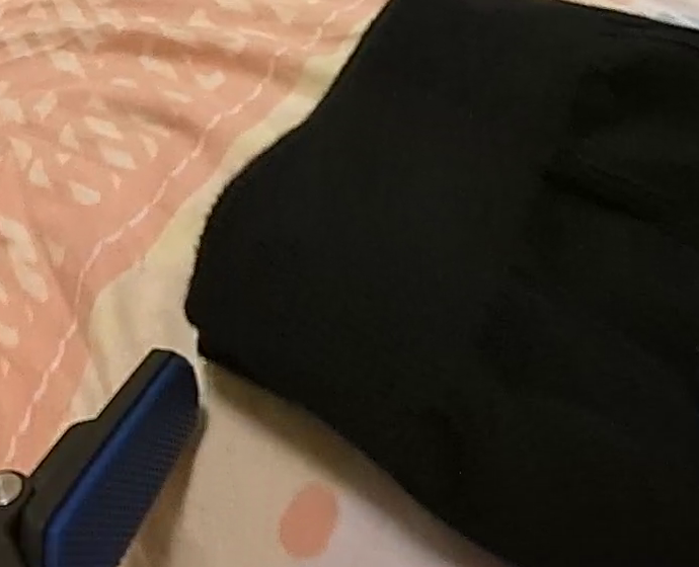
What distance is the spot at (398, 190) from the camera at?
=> 0.122 metres
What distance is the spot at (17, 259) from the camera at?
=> 0.156 metres
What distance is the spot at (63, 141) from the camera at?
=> 0.177 metres
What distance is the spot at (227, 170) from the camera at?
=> 0.159 metres
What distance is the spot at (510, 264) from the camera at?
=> 0.115 metres
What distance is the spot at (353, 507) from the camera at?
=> 0.115 metres
